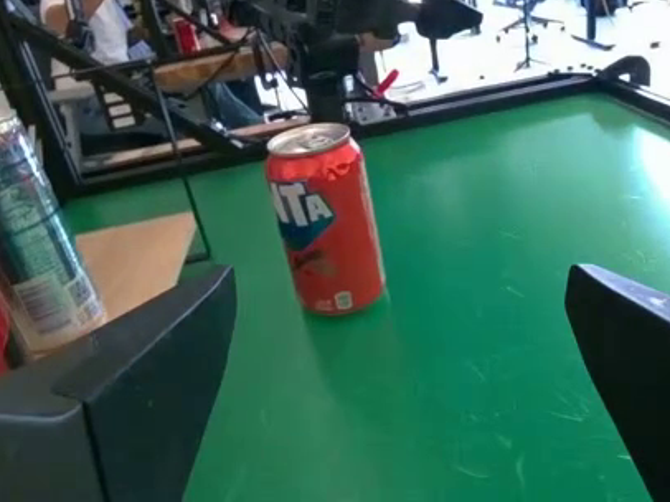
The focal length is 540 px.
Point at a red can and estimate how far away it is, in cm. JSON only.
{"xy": [317, 165], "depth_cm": 32.9}
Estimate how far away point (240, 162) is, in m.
0.72
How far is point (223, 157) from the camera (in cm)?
71.7
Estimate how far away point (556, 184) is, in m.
0.48
